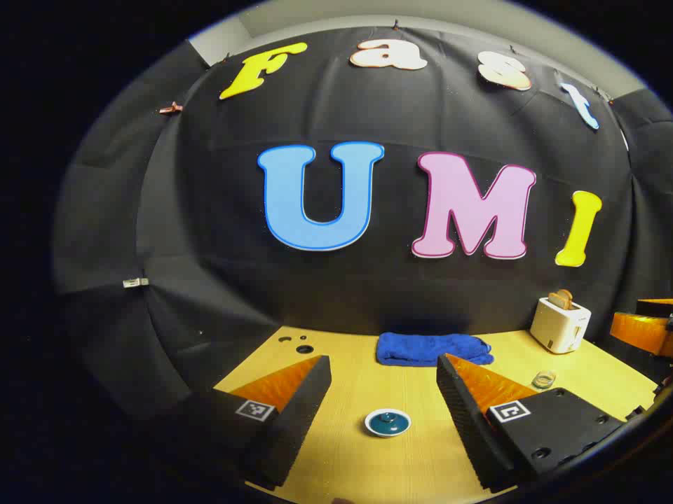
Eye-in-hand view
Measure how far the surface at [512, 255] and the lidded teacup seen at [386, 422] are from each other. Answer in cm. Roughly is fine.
58 cm

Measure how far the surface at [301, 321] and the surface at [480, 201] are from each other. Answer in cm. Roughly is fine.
69 cm

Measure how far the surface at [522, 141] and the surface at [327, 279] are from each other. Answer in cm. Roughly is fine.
76 cm

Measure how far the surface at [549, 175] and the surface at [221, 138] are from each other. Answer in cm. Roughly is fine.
103 cm

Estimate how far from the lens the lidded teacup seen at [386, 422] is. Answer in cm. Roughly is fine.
27 cm

